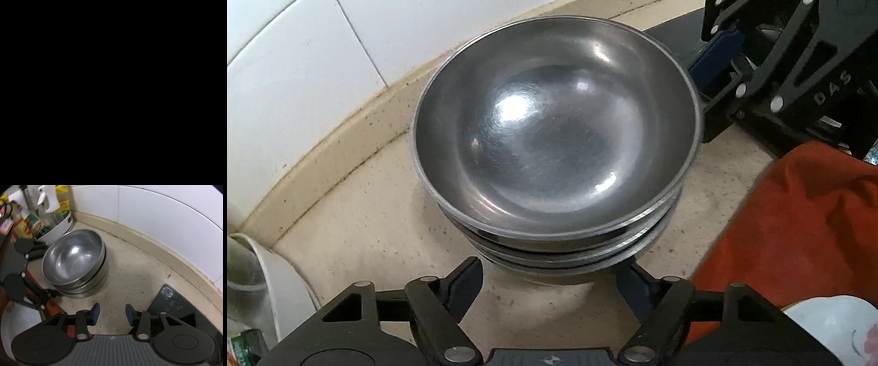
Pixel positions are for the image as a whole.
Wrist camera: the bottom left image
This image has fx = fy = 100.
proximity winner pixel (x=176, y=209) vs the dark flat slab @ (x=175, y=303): pixel (x=176, y=209)
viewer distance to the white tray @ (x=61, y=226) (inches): 11.1
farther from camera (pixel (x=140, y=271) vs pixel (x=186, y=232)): pixel (x=140, y=271)
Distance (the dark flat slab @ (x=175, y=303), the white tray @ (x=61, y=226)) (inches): 15.6
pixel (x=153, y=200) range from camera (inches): 6.4
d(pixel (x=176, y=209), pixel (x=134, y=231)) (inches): 5.4
